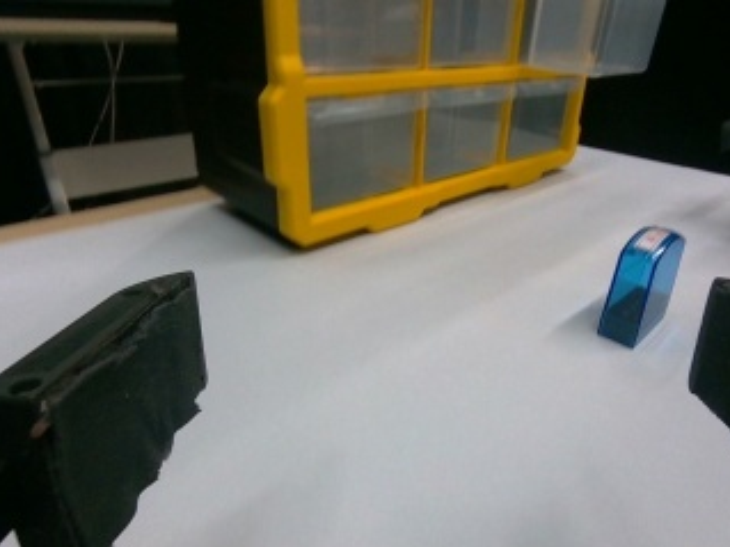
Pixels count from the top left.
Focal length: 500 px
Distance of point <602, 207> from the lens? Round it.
47 cm
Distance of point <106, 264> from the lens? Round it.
34 cm
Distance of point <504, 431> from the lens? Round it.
21 cm
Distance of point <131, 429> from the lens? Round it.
7 cm
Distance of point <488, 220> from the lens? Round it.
43 cm
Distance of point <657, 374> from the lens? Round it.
25 cm
